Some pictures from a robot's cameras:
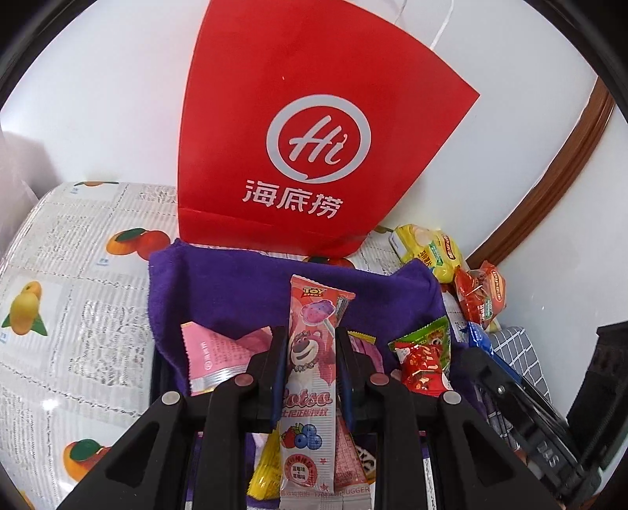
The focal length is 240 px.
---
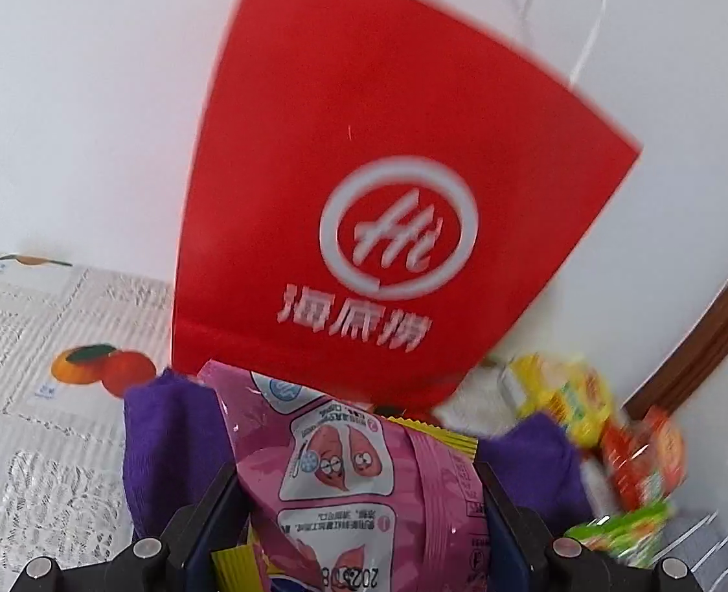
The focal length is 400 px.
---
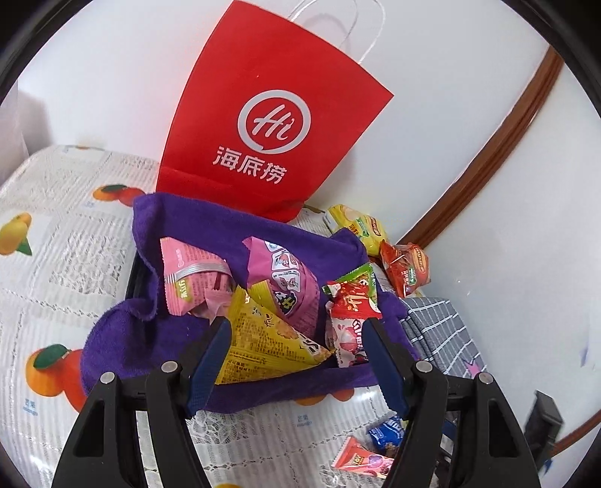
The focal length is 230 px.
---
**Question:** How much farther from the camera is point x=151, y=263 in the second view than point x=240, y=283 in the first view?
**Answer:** 10.1 cm

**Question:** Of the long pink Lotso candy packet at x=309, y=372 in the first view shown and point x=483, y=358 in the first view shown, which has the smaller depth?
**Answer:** The long pink Lotso candy packet at x=309, y=372 in the first view shown

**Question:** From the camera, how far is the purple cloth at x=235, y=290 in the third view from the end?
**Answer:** 22.5 cm

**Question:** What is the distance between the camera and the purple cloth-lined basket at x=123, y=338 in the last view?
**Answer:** 11.6 cm

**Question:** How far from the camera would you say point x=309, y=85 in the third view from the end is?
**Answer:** 13.0 cm

